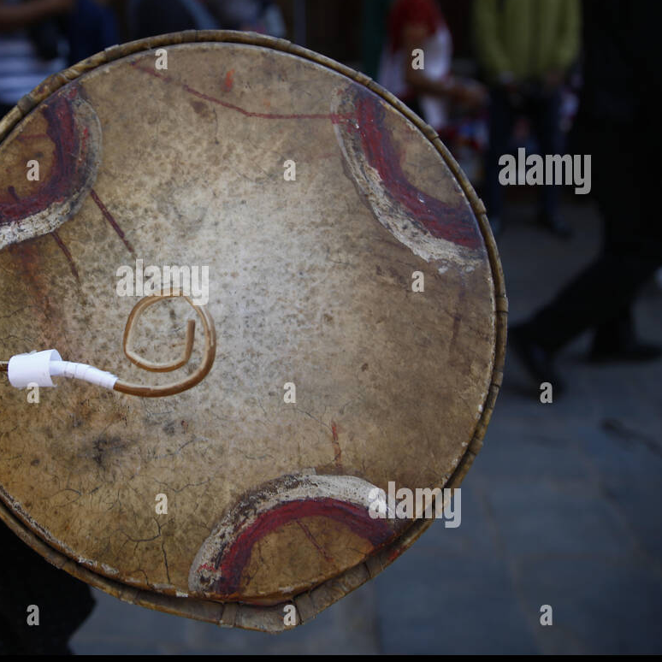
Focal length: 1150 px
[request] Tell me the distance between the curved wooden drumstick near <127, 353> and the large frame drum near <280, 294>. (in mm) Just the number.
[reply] 106
